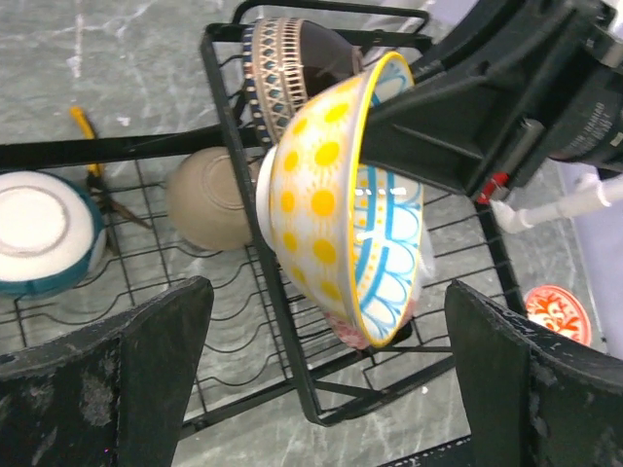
I need the actual distance from the yellow dotted bowl at (x=341, y=204) to the spot at (x=577, y=32), not the on-screen one. (Unit: cm) Write numbers in words.
Answer: thirteen centimetres
At what distance from the camera does the spot at (x=479, y=25) appear? (Unit: cm) Write numbers in words.
Answer: nineteen centimetres
In this picture, how far from the camera is the yellow dotted bowl at (x=341, y=204)? (Unit: cm) Write numbers in words.
Answer: thirteen centimetres
Which is the more faraway one, the spot at (x=234, y=237) or the spot at (x=578, y=243)?
Answer: the spot at (x=578, y=243)
Going by depth from the camera, is the spot at (x=484, y=93) the nearer one relative to the spot at (x=120, y=385)?
Answer: no
Next: the spot at (x=577, y=32) or the spot at (x=104, y=418), which is closer to the camera?
Answer: the spot at (x=104, y=418)
Distance between the spot at (x=479, y=25) and the spot at (x=104, y=418) please
(Unit: cm) Write numbers in words.
Answer: twenty-one centimetres
